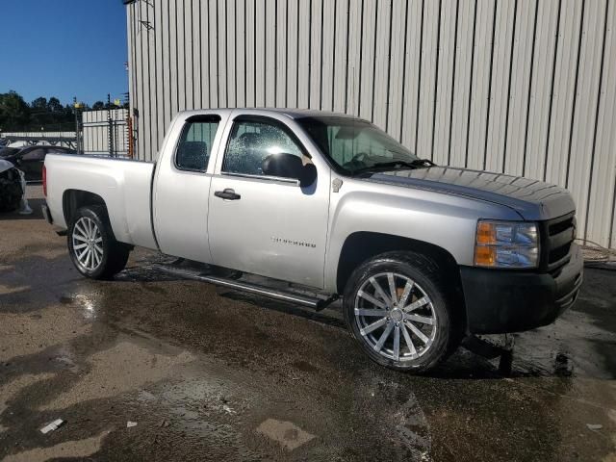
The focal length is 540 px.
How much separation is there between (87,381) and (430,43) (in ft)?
25.2

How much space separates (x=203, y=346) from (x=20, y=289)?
2802mm

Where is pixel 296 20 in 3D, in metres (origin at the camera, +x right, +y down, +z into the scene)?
(-0.22, -4.17, 10.66)

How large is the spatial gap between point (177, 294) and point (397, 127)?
547 cm

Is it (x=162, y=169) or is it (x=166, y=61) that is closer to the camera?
(x=162, y=169)

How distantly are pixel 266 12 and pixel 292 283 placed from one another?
8.24m

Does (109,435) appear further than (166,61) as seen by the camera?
No

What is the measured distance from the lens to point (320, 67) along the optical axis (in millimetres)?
10398

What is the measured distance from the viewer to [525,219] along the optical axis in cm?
338

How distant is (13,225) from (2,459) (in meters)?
8.50

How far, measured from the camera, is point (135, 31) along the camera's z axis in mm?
14234

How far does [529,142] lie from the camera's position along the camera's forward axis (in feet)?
27.2

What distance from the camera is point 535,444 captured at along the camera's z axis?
293 centimetres

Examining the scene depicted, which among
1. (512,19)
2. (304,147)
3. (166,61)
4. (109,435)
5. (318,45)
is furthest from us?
(166,61)

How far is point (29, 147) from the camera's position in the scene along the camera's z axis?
860 inches

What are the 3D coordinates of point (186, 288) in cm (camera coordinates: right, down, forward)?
(-135, 63, 596)

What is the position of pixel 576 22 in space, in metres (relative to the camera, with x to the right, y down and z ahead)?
(3.88, -3.02, 7.79)

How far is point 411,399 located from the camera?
340 centimetres

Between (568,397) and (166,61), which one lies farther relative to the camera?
(166,61)

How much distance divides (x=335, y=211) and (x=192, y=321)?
5.80ft

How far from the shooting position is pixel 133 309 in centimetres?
516

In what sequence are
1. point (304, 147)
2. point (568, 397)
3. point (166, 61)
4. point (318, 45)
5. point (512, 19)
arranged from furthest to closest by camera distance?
point (166, 61)
point (318, 45)
point (512, 19)
point (304, 147)
point (568, 397)

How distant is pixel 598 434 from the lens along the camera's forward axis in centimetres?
304
